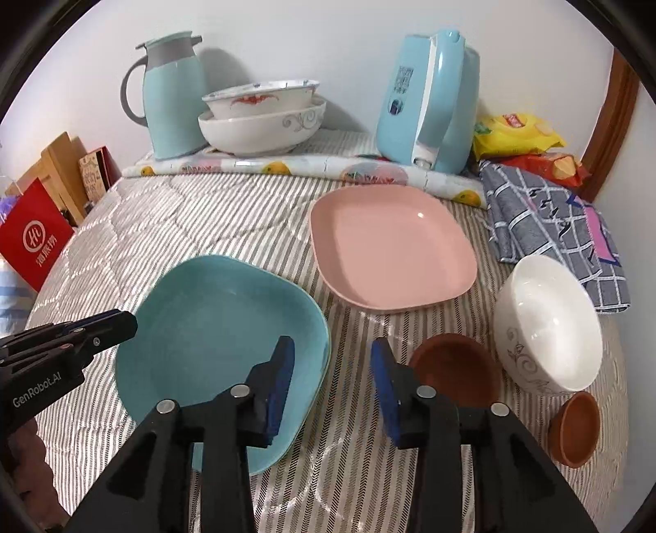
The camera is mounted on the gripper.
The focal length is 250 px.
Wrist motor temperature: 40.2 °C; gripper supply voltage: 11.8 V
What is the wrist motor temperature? 40.2 °C
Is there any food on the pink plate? No, it's empty
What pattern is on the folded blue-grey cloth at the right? A checked pattern of light lines
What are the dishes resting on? A striped, quilted cloth cover
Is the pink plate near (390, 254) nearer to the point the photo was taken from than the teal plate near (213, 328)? no
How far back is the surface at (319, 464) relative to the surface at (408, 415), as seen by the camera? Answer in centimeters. approximately 6.6 centimetres
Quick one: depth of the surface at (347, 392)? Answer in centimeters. approximately 16.6 centimetres
